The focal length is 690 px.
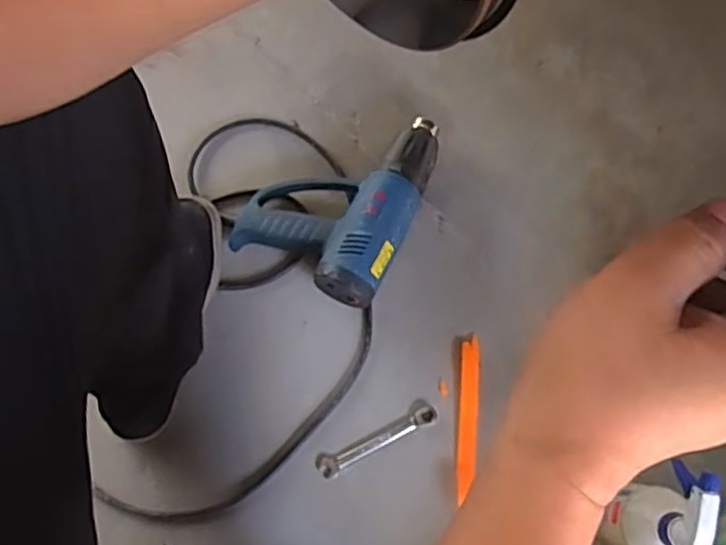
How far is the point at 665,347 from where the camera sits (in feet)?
0.801

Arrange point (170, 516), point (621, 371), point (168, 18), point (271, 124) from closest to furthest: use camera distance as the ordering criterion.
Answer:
point (621, 371), point (168, 18), point (170, 516), point (271, 124)

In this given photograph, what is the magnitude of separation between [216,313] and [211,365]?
0.202 feet

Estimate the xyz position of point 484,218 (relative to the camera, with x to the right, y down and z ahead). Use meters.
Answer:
(0.151, -0.067, 0.849)

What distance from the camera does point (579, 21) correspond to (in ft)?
2.939

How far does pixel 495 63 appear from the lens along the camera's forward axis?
0.890 metres

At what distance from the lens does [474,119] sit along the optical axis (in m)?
0.878

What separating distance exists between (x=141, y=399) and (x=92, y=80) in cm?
43.2

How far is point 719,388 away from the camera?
0.240 metres

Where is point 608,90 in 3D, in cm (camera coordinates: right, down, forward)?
(31.3, -23.2, 87.4)

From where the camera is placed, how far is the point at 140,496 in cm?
76.1

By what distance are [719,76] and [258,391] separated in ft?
2.269

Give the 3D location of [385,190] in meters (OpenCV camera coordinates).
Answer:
(0.025, -0.093, 0.776)

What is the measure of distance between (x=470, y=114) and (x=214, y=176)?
0.334 meters

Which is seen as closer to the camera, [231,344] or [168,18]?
[168,18]

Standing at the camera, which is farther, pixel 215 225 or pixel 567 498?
pixel 215 225

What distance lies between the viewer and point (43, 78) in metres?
0.304

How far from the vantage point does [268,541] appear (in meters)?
0.741

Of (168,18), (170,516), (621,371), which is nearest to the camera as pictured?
(621,371)

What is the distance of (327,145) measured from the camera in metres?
0.880

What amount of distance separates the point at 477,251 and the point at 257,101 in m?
0.345

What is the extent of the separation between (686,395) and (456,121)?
679mm

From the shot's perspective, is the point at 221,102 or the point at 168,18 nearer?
the point at 168,18
